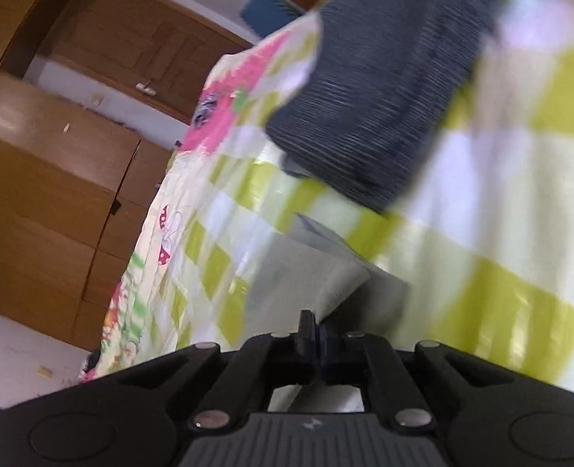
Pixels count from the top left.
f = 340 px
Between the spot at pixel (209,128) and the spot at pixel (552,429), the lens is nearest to the spot at pixel (552,429).
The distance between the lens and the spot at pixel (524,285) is 10.4 cm.
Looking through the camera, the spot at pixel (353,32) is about 27.6 cm away.
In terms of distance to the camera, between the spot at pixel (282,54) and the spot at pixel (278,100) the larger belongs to the spot at pixel (282,54).
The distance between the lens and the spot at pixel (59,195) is 194.7 cm.
